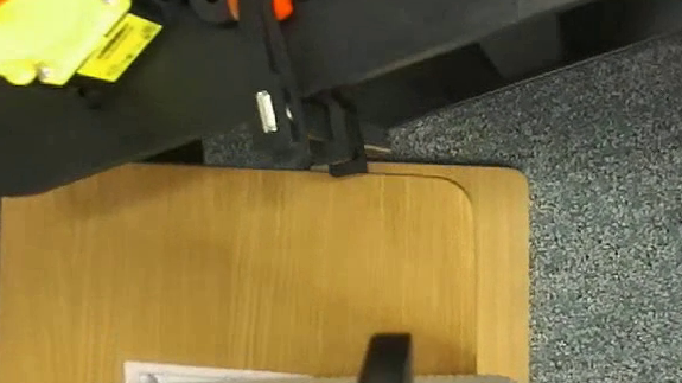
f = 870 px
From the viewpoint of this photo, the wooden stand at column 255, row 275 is 567mm away.
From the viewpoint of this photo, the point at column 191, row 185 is 575mm away.
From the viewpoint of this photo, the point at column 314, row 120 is 472mm away.
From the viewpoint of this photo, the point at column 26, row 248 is 614mm away.
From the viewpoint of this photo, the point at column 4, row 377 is 632mm away.
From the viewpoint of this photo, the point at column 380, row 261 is 542mm away.
